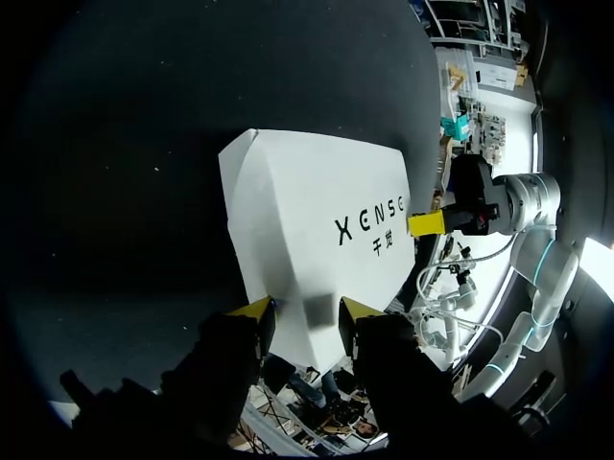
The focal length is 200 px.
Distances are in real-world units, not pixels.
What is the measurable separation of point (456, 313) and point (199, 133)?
1544mm

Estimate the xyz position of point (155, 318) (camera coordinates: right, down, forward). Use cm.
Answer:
(-10.6, 6.5, 10.0)

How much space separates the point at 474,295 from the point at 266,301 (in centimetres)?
147.4

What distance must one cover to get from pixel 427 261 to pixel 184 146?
1343mm

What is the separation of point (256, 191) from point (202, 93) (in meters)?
0.07

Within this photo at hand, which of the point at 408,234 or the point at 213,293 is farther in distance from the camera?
the point at 408,234

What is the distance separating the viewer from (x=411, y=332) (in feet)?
0.24

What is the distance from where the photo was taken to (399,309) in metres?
1.67

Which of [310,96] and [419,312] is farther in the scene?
[419,312]

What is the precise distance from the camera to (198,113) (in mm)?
92

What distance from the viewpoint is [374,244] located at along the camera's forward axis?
0.519 feet

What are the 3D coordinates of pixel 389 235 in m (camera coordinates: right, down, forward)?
(0.076, 0.009, 0.179)

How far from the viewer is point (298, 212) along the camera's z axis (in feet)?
0.34

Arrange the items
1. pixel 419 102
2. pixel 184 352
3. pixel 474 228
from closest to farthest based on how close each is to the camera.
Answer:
pixel 184 352 → pixel 474 228 → pixel 419 102

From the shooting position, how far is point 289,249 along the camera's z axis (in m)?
0.10

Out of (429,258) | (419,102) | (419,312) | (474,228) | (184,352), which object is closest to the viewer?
(184,352)

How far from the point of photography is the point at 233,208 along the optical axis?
0.367 feet

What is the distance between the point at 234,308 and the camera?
0.488ft

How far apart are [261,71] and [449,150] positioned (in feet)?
4.74

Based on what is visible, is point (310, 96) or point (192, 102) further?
point (310, 96)

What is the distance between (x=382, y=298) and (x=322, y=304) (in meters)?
0.09

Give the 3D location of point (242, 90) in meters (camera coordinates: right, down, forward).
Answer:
(-0.043, -0.087, 0.105)

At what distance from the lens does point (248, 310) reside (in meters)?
0.09
